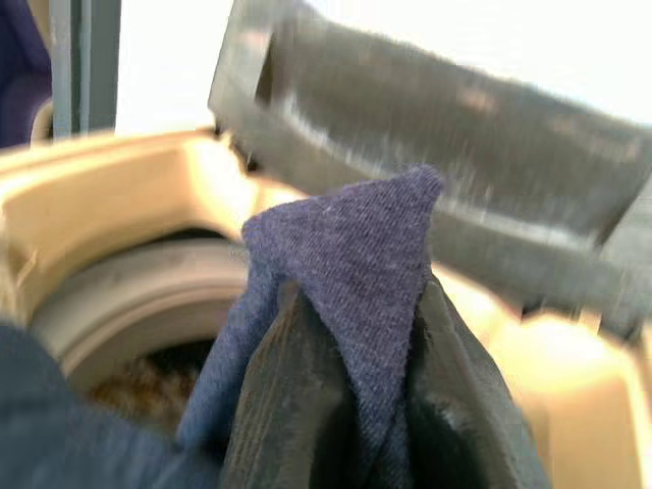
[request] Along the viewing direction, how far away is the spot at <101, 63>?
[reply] 70.3 centimeters
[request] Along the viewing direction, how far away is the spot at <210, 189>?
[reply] 41.9 centimeters
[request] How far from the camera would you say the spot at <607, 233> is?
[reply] 29.4 centimeters
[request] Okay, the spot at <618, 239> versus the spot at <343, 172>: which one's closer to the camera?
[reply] the spot at <618, 239>
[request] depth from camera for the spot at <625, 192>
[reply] 28.5 centimeters
